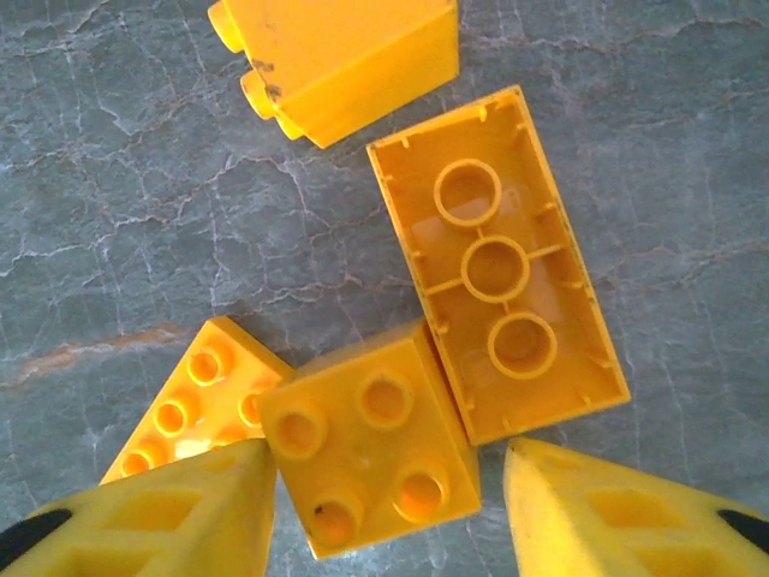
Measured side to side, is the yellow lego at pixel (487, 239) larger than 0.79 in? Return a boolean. True
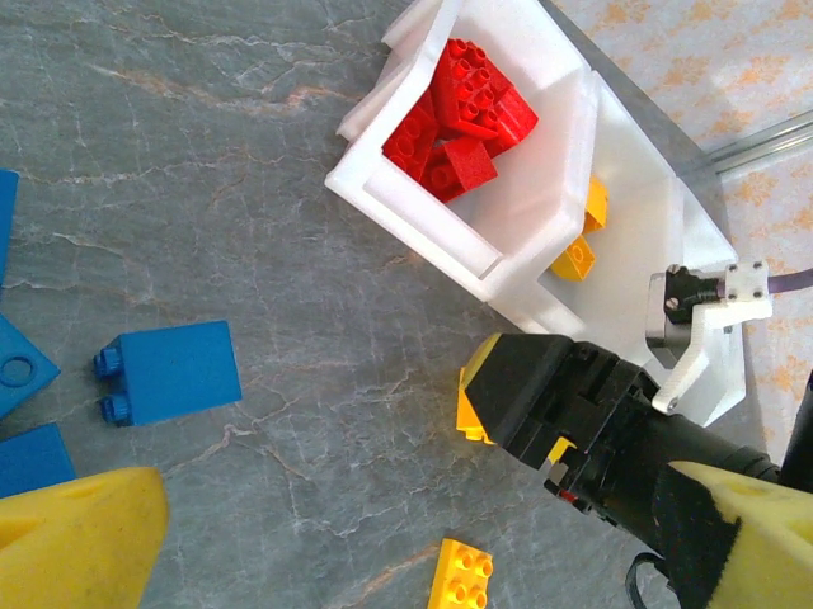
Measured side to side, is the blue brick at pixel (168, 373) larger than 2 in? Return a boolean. False
